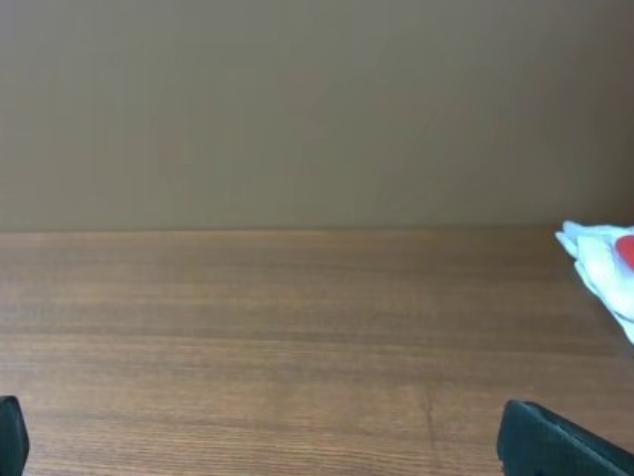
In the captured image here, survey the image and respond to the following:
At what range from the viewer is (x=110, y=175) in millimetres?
591

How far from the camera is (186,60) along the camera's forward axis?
52.7 centimetres

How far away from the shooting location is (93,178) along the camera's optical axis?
59.4cm

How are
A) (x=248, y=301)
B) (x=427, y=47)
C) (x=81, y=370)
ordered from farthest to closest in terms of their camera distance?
(x=427, y=47) → (x=248, y=301) → (x=81, y=370)

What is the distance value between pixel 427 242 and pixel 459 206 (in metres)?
0.066

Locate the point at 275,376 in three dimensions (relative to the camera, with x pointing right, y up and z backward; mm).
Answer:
(-33, -108, -382)

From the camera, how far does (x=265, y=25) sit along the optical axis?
1.679 feet

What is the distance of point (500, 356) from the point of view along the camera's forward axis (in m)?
0.405

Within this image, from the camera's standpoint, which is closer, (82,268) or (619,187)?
(82,268)

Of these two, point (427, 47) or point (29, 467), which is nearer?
point (29, 467)

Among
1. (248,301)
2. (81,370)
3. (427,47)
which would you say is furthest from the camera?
(427,47)

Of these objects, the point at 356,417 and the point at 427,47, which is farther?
the point at 427,47

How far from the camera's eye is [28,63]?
52.7cm

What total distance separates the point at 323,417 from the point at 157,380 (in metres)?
0.134

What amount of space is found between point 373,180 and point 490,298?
0.643 feet

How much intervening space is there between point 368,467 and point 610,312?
28.6 centimetres

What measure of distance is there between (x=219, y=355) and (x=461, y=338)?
20.4 cm

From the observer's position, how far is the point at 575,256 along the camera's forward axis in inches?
21.62

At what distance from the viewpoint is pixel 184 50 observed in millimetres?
523

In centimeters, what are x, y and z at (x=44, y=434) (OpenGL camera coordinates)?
(-19.0, -13.7, -32.6)

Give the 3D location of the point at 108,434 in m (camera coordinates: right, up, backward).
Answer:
(-0.144, -0.136, -0.327)

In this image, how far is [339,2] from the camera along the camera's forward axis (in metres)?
0.503

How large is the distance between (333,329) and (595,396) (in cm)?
19.9
